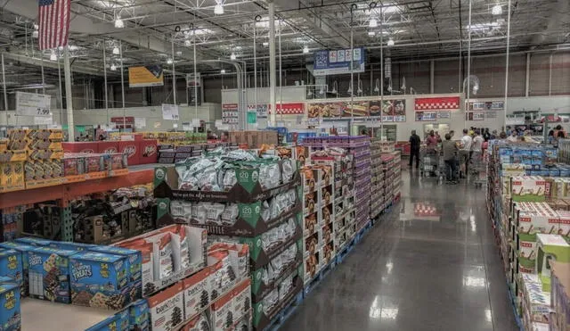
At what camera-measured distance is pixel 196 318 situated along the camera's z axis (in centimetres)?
288

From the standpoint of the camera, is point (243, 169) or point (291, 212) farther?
point (291, 212)

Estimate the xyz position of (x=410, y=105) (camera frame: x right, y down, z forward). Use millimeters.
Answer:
(6099, -2909, 20812)

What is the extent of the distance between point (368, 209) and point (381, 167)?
1593mm

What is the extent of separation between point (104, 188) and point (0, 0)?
12773mm

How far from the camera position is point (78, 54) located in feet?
72.4

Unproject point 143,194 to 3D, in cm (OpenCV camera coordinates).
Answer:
(-145, 29, 437)

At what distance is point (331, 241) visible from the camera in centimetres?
592

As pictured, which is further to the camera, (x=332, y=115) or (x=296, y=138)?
(x=332, y=115)

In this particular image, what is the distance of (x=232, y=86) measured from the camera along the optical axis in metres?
29.0

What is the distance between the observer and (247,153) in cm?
470

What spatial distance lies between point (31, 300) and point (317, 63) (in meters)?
12.9

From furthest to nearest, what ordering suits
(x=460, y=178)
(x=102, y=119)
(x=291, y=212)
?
(x=102, y=119), (x=460, y=178), (x=291, y=212)

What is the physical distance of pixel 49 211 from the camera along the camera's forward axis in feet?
10.7

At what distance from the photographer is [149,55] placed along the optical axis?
2362 centimetres

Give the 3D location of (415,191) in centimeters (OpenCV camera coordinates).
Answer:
(394, 78, 1288)

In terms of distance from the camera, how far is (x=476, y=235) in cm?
768

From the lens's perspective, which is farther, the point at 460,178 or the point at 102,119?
the point at 102,119

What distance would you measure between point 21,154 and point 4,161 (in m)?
0.12

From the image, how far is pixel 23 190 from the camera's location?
8.98ft

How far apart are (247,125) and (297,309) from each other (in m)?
14.4

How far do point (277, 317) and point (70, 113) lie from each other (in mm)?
9843

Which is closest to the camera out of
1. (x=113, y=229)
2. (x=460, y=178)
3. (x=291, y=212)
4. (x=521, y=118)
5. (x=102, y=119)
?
(x=113, y=229)
